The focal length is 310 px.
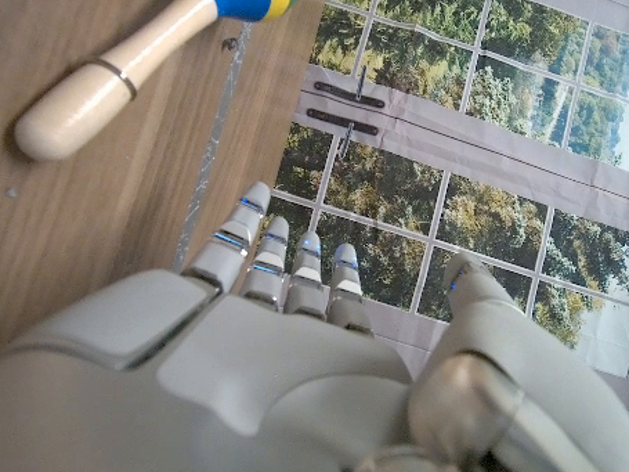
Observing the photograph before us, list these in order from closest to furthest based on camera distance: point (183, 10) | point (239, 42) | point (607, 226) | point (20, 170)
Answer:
1. point (20, 170)
2. point (183, 10)
3. point (239, 42)
4. point (607, 226)

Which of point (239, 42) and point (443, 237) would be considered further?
point (443, 237)

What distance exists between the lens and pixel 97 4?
134mm

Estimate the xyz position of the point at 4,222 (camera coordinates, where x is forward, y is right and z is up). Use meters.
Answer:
(0.122, -0.107, 0.004)

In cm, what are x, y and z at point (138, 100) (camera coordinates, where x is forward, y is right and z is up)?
(16.9, -8.7, 6.3)

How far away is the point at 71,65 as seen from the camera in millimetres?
129

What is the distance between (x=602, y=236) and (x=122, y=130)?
68.6cm

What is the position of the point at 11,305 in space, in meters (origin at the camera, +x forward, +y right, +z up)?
(0.132, -0.114, -0.025)

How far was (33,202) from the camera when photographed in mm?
130

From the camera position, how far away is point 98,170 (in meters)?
0.16

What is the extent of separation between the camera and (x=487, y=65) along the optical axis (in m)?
0.52

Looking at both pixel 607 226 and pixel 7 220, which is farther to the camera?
pixel 607 226

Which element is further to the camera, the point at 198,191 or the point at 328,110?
the point at 328,110

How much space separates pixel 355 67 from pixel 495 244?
37.2 centimetres

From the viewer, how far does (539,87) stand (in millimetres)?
513

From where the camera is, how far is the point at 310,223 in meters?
0.52

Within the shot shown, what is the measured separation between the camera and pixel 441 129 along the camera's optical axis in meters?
0.51

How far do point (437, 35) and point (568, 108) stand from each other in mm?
267

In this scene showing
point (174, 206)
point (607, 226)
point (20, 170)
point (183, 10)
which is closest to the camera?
point (20, 170)

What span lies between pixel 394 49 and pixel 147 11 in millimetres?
480

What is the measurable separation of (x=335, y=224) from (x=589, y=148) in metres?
0.48

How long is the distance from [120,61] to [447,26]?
1.913ft

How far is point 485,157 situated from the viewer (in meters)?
0.51
